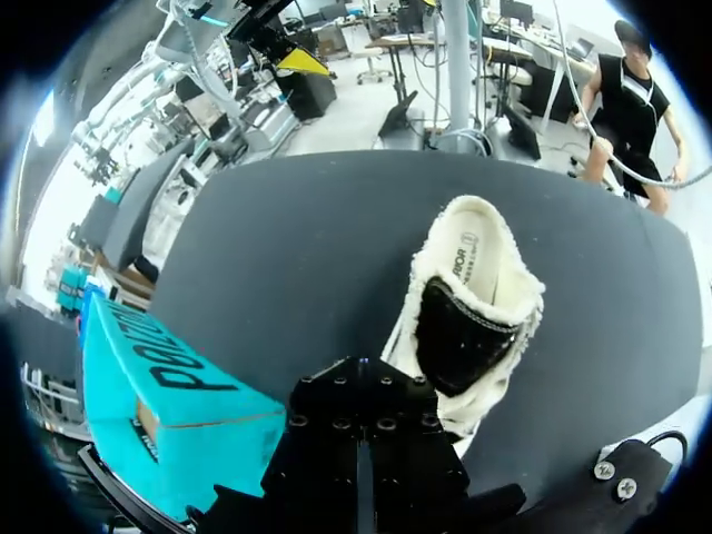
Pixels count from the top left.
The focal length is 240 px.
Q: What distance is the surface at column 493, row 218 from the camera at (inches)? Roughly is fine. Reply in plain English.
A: That's 8 in.
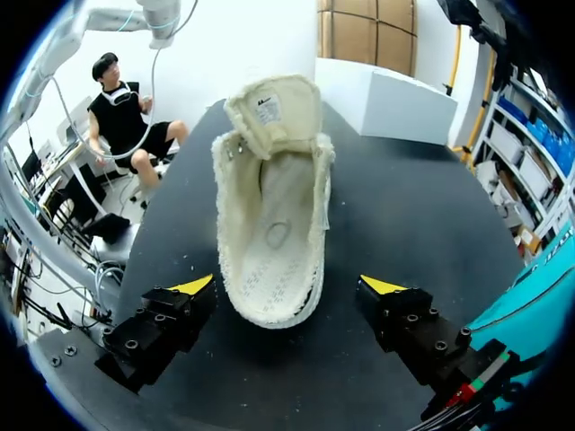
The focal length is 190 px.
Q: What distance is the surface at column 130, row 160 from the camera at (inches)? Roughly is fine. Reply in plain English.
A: That's 36 in.
